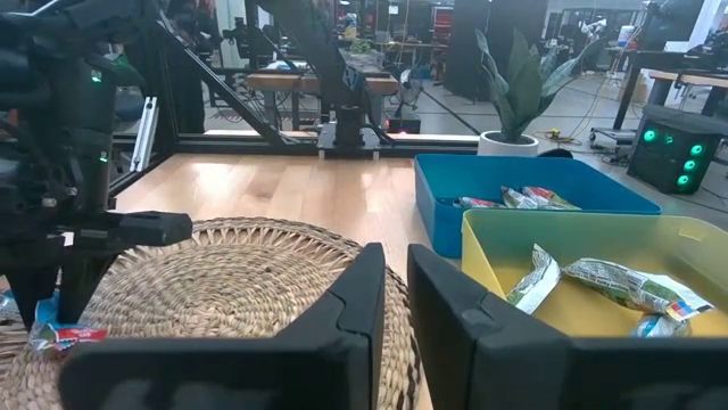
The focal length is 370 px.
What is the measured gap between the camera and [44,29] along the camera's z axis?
0.232 metres

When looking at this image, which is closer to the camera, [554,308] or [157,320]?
[157,320]

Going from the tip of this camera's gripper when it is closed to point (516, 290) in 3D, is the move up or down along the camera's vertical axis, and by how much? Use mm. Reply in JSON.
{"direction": "down", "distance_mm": 63}

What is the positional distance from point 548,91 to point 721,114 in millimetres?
3876

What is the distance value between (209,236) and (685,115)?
13.291ft

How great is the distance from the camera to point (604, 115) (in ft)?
15.286

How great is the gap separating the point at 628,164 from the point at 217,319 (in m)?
4.061

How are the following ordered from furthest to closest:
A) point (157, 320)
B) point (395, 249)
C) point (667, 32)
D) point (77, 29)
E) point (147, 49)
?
point (667, 32), point (147, 49), point (395, 249), point (157, 320), point (77, 29)

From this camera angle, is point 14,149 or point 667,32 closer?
point 14,149

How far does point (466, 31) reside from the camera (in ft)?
14.944

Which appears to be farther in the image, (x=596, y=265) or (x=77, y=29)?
(x=596, y=265)

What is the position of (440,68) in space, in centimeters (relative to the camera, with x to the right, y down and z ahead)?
(102.6, -178.7, 483.1)

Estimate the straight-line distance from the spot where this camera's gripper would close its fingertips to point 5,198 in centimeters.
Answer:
26.7

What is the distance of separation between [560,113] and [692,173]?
7.223 ft

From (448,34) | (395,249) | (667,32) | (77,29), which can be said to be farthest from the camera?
(448,34)

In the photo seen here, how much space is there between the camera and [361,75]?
0.658 m

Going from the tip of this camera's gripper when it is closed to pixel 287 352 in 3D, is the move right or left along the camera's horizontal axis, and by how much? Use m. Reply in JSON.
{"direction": "left", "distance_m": 0.018}

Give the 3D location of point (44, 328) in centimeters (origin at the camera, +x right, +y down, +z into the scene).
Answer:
(-24.5, 9.6, 27.8)

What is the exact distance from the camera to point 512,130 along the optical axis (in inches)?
24.00

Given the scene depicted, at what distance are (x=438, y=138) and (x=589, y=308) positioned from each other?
21.42 inches

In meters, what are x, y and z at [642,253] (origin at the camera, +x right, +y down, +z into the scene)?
(0.310, 0.055, 0.401)

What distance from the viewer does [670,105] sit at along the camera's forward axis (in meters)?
3.454

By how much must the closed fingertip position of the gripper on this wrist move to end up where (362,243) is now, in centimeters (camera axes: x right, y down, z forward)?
(-1.2, 3.0, 34.2)

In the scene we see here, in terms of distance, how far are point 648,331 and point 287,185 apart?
0.497 metres

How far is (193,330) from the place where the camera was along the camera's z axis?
301mm

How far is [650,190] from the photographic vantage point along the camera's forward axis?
2995 mm

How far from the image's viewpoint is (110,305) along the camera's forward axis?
325 millimetres
